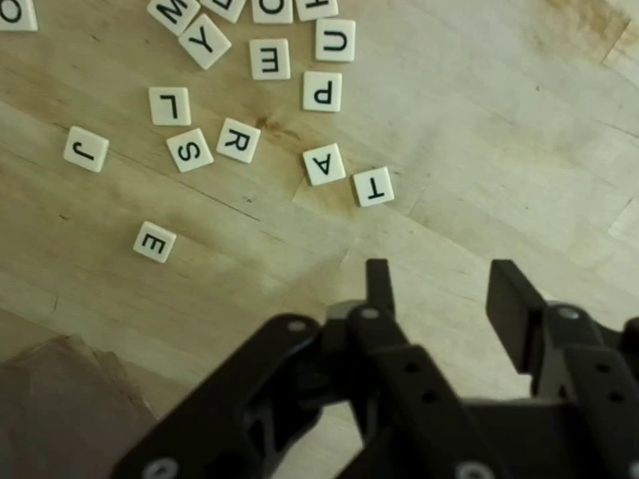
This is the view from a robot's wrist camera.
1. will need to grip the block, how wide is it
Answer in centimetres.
1.9 cm
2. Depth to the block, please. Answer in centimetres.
25.6 cm
